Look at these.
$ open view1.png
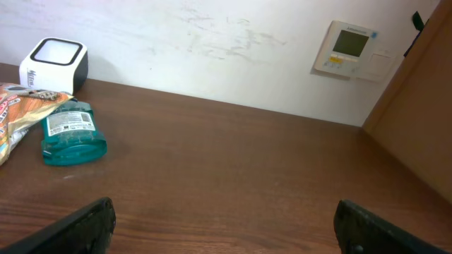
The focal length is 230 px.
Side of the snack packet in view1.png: left.
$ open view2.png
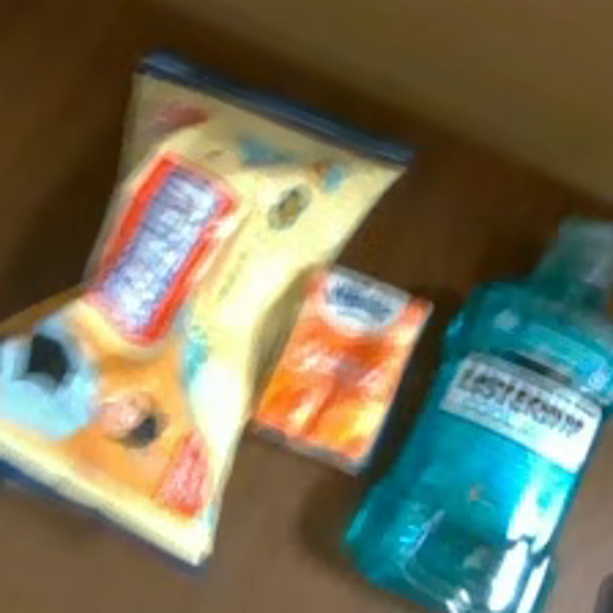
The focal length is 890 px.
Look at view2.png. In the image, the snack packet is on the left.
